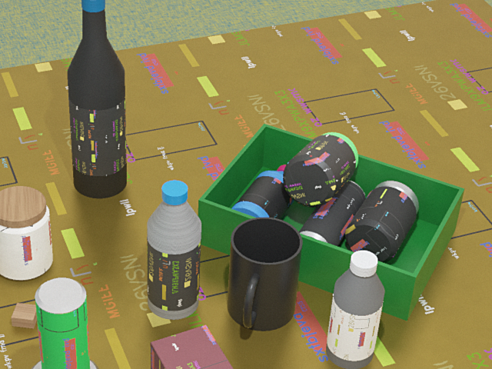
The distance of the bottle near (355, 313) from the jar near (320, 169) is about 0.23 m.
The vector from the surface at (324, 179) to the block near (24, 315) has a length of 0.41 m.
The distance between the lens and the block near (24, 315) is 1.33 m.
Checking the surface at (105, 111) against the bottle near (355, 313), the one with less depth is the bottle near (355, 313).
Relative to the camera, the jar near (320, 169) sits at a depth of 1.40 m.
From where the picture was taken, the surface at (330, 270) is about 1.38 m away.
The distance between the lens and the surface at (187, 334) is 1.23 m.
